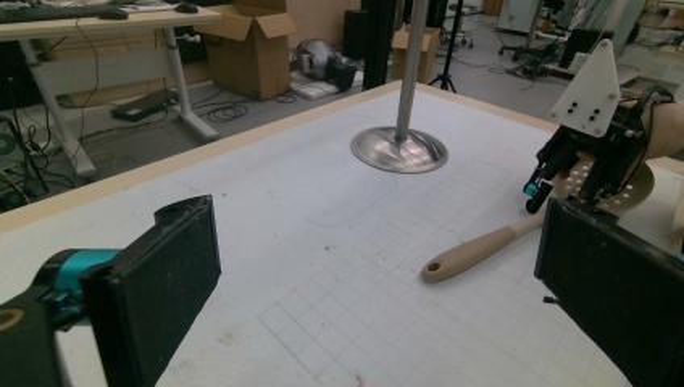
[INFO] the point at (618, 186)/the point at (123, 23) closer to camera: the point at (618, 186)
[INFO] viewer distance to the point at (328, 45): 2573 mm
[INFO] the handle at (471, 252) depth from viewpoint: 344 mm
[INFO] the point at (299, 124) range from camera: 603 mm
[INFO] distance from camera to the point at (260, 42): 2102 mm
